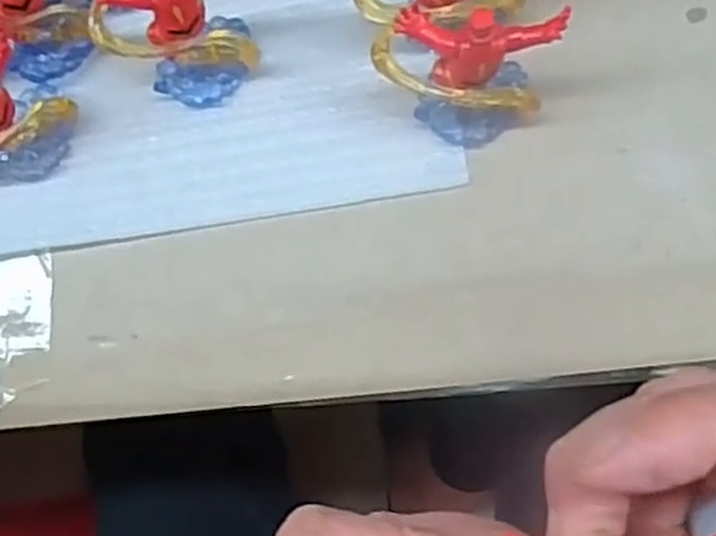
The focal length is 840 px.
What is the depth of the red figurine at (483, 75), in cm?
26.6
